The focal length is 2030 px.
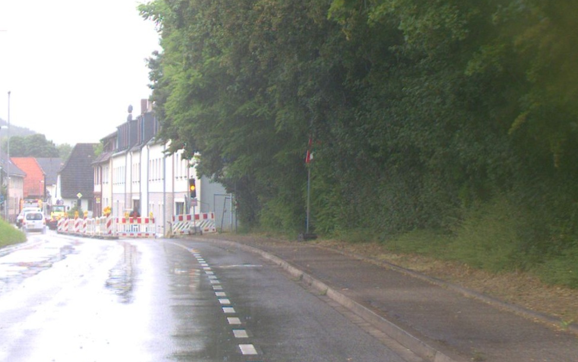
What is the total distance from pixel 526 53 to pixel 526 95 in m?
1.40

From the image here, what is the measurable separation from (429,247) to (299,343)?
17.7 metres

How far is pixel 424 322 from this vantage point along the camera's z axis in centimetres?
2026

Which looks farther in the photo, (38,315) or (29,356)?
(38,315)

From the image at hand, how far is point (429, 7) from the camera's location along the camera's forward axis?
24585 mm

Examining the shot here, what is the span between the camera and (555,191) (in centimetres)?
2655

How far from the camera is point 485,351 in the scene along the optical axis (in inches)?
651

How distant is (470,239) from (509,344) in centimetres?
1706

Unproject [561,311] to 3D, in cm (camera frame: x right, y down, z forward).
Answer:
(284, 135, 2129)

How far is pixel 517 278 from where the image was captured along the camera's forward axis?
27.7 metres

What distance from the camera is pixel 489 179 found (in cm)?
3277

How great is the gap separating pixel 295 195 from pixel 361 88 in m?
32.8

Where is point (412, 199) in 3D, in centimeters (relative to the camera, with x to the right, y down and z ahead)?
(242, 36, 3996)

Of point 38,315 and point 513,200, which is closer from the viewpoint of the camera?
point 38,315

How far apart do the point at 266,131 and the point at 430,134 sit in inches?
955

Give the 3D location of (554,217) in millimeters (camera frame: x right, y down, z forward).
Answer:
(3443, 476, 26532)

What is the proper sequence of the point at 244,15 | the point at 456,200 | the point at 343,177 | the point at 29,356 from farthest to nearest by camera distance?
1. the point at 343,177
2. the point at 244,15
3. the point at 456,200
4. the point at 29,356

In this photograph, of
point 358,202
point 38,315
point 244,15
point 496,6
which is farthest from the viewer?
point 358,202

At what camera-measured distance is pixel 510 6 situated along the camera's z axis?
24.1 metres

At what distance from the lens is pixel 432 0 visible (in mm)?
24464

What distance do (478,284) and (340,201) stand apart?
97.1ft

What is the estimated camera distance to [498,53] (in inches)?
935

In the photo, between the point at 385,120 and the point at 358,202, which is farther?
the point at 358,202
